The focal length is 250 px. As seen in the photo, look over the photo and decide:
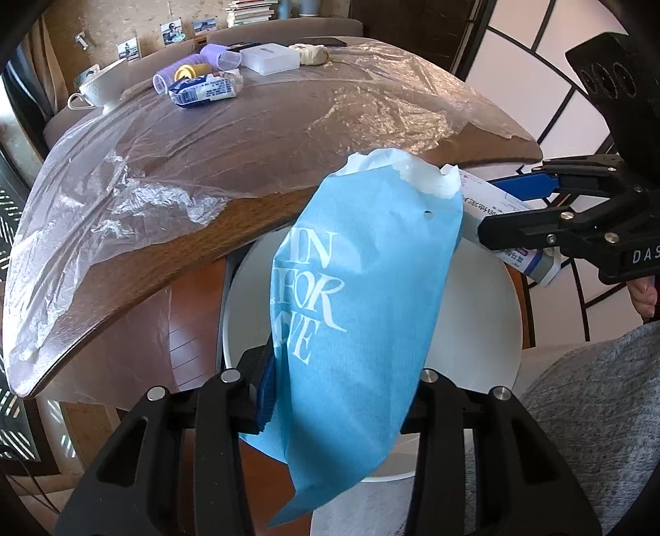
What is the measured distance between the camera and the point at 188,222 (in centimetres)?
14.5

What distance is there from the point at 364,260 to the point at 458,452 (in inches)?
2.59

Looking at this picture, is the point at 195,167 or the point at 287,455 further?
the point at 195,167

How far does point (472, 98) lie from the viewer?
0.274 m

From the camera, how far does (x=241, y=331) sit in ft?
0.713

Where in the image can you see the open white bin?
(491, 330)

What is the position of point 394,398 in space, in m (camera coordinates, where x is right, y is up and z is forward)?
(0.020, -0.039, 0.068)

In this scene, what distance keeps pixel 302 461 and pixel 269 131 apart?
226 millimetres

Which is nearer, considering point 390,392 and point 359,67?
point 390,392

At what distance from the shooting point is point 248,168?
0.169 meters

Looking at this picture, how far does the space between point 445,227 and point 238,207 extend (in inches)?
4.89

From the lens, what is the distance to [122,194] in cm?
15.3

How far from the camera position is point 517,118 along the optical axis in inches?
26.94

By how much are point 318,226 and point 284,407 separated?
0.229 ft

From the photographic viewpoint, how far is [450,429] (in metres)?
0.052

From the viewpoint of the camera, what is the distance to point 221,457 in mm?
45

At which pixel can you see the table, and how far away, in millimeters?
(173, 256), 134 millimeters

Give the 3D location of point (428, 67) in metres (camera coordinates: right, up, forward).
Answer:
(0.182, 0.361, 0.318)

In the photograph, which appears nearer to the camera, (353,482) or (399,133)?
(353,482)
